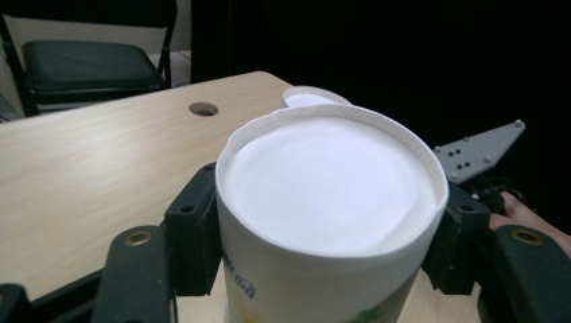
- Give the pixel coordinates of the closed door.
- Not found
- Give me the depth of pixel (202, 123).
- 468 mm
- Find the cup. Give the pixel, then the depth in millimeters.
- (330, 182), 78 mm
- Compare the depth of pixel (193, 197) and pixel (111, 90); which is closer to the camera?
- Pixel (193, 197)
